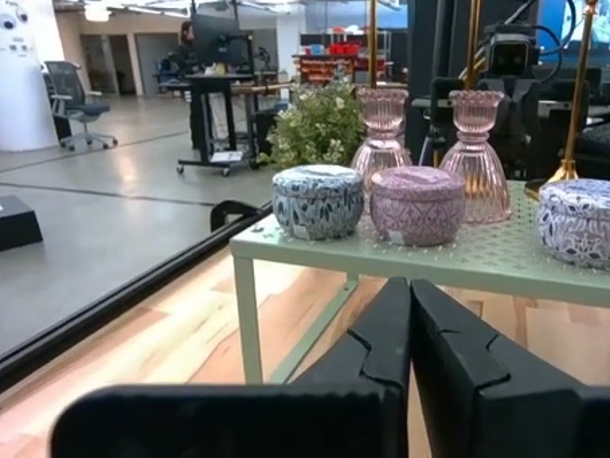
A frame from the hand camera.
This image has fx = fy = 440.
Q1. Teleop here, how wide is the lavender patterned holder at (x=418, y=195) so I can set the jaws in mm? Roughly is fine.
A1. ~66 millimeters

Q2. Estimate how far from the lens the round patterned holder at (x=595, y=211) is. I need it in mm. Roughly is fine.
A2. ~264 millimeters

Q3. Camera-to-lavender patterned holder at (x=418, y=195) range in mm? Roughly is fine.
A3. ~292 millimeters

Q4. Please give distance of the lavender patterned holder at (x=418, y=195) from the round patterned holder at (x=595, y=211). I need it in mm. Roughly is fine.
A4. ~109 millimeters

